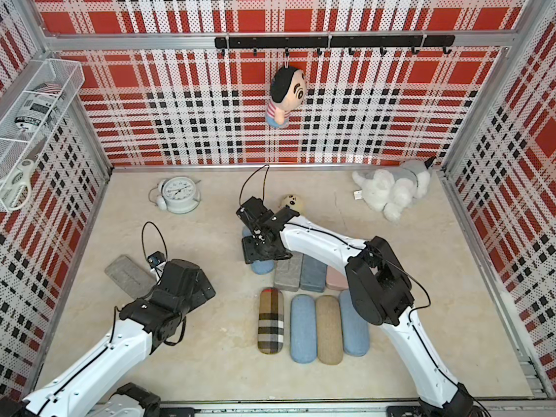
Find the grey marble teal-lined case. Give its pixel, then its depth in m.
(132, 276), 0.946 m
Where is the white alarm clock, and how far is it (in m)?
(173, 194), 1.110 m
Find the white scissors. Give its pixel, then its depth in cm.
(16, 187), 68.2 cm
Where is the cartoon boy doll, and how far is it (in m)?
(288, 82), 0.921 m
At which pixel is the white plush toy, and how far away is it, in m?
(390, 191), 1.057 m
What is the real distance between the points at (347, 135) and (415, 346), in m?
0.755
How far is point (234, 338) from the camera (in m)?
0.874
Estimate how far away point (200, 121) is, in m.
1.149
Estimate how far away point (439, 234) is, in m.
1.063
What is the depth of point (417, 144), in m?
1.215
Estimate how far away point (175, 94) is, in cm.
106.8
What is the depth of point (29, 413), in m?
0.422
